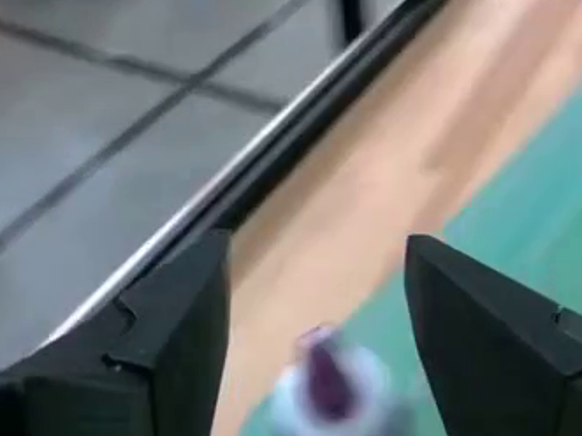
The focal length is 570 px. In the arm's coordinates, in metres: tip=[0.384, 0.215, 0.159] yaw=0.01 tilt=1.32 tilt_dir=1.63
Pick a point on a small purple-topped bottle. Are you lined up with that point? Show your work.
Small purple-topped bottle: pixel (326, 396)
Spot straight below the gripper: (361, 416)
Gap right in the image ≈ -0.007 m
Gap up in the image ≈ 0.001 m
Image right, in the arm's axes = (cos(yaw), sin(yaw)) = (cos(0.01), sin(0.01)) = (1.000, 0.010)
Image up, in the arm's axes = (-sin(yaw), cos(yaw)) = (-0.010, 1.000)
Move = gap right × image right + gap up × image up = -0.007 × (1.000, 0.010) + 0.001 × (-0.010, 1.000) = (-0.007, 0.001) m
Goal = tip + move = (0.384, 0.215) + (-0.007, 0.001) = (0.377, 0.216) m
Length of the move = √((-0.007)² + 0.001²) = 0.007 m
Lined up (within 0.02 m)? 0.007 < 0.02, so yes
